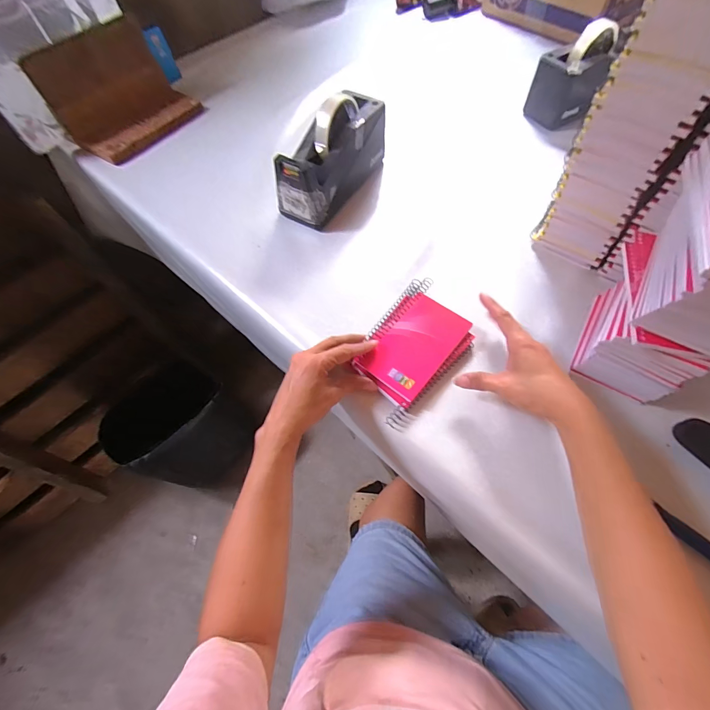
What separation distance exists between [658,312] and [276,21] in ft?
3.361

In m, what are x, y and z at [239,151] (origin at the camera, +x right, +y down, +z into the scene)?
(-0.203, -0.362, 0.651)

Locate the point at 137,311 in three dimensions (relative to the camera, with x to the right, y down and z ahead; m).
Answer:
(-0.593, -0.118, 1.010)

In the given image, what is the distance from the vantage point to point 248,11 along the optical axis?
858 millimetres

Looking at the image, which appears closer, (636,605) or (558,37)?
(636,605)

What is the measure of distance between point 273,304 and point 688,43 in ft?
1.535

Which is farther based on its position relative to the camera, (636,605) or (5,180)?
(5,180)

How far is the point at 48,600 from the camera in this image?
3.296 feet

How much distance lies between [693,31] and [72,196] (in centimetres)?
104.2

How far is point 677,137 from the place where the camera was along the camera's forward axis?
12.80 inches

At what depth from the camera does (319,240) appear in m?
0.532

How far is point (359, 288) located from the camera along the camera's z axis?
487 millimetres

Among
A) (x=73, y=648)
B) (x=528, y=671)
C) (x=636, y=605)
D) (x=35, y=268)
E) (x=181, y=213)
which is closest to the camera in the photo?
(x=636, y=605)

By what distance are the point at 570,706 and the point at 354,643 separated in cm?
24.6

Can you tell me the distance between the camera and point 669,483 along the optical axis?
343 millimetres

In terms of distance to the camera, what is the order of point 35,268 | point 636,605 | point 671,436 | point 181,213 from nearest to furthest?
point 636,605 → point 671,436 → point 181,213 → point 35,268

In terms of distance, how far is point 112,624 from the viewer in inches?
39.58

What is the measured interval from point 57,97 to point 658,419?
0.972 m

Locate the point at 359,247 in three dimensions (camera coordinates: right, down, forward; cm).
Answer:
(0.9, -15.6, 52.2)

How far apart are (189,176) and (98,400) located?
757 mm

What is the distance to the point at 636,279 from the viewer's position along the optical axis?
33.9 centimetres

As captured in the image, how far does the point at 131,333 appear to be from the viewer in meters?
1.028

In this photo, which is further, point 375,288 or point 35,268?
point 35,268
